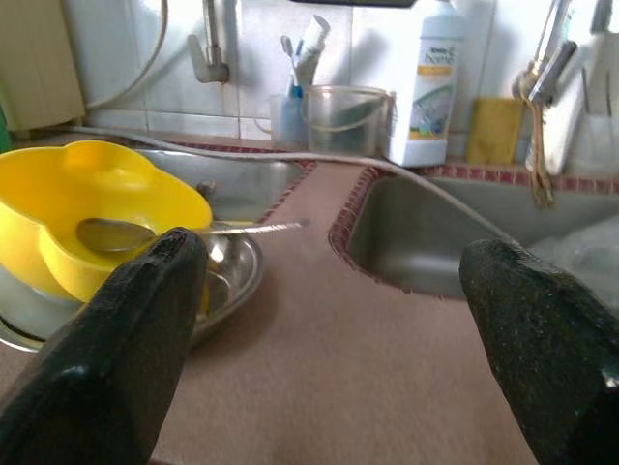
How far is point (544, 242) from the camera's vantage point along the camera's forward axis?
1.641ft

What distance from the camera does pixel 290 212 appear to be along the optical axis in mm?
388

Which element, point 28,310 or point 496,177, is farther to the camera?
point 496,177

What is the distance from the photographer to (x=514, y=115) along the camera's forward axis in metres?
0.542

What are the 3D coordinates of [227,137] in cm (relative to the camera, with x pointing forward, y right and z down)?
(69.3, -14.7, -16.4)

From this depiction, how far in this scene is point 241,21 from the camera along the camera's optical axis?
24.23 inches

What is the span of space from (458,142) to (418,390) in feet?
1.611

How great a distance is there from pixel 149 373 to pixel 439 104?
0.525 m

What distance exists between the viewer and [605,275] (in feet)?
1.409

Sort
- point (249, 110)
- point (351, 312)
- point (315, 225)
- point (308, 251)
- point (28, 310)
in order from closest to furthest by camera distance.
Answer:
1. point (28, 310)
2. point (351, 312)
3. point (308, 251)
4. point (315, 225)
5. point (249, 110)

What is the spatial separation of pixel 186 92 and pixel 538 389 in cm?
72.5

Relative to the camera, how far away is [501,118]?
54.6 cm

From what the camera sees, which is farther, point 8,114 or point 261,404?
point 8,114

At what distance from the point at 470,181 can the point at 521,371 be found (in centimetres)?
50.4

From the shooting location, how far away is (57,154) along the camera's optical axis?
0.776 feet

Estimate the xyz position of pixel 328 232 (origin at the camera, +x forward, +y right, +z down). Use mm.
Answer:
(348, 17, 4)

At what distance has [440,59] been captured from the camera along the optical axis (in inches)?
19.17

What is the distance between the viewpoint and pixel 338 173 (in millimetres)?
505

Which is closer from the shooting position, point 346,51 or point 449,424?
point 449,424

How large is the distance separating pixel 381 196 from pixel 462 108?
187mm

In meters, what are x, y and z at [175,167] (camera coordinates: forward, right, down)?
(0.644, -0.224, -0.102)

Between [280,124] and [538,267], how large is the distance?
1.832ft

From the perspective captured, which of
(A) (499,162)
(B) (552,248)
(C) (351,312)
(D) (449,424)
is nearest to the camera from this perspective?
(D) (449,424)
